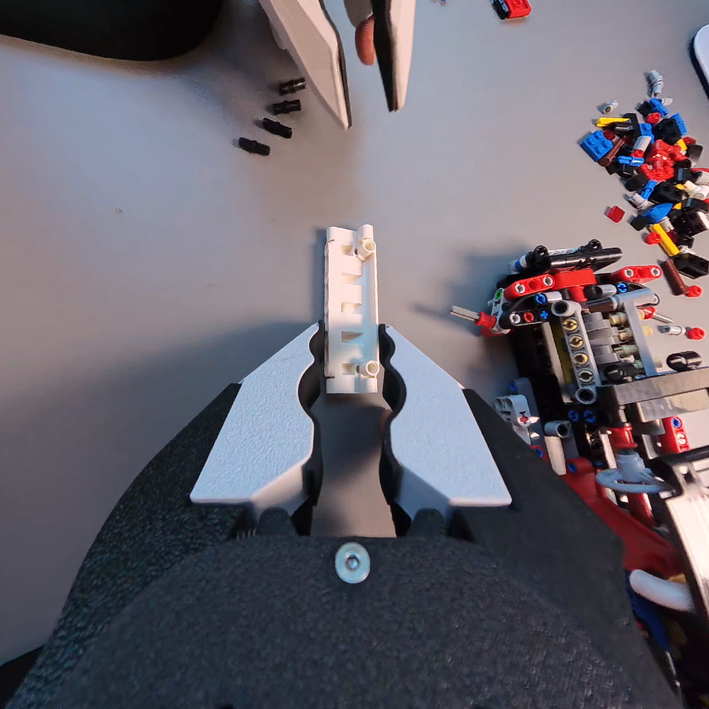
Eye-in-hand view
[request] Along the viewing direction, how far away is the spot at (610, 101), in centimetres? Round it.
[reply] 21
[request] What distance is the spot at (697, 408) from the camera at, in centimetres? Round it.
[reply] 12
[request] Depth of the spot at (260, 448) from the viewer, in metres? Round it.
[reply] 0.07
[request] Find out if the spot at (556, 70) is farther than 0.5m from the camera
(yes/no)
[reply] no
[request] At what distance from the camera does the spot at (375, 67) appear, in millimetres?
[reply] 190
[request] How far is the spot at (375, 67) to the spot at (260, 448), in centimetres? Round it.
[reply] 24
